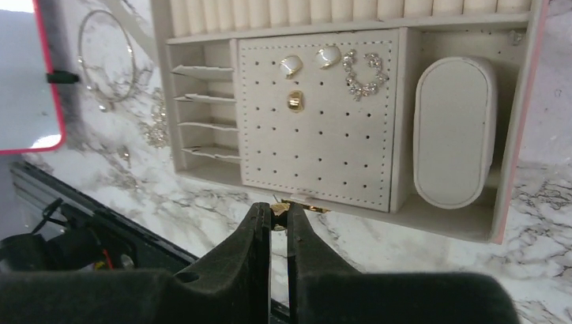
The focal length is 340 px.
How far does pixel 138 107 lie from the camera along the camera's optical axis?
0.416m

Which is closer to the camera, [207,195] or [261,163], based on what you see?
[261,163]

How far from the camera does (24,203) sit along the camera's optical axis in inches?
28.03

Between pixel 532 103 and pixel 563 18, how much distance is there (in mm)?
48

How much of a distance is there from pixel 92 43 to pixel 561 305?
21.10 inches

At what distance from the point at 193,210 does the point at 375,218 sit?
275mm

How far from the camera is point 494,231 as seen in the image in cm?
15.7

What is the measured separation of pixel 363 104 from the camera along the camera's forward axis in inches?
7.27

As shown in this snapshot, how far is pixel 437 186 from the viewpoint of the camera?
16.5 cm

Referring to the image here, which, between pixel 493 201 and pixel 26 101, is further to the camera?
pixel 26 101

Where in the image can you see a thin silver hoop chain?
[107, 53]

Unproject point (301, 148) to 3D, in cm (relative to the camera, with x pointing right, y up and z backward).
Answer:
(1.0, 0.8, -21.1)

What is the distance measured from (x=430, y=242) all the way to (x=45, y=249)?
0.507 metres

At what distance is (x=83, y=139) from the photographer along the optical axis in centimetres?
50.9

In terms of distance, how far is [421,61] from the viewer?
0.626 ft

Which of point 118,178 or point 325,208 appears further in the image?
point 118,178

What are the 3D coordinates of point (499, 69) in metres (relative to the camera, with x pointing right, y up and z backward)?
(0.110, 0.048, -0.174)

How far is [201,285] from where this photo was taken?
0.210 ft
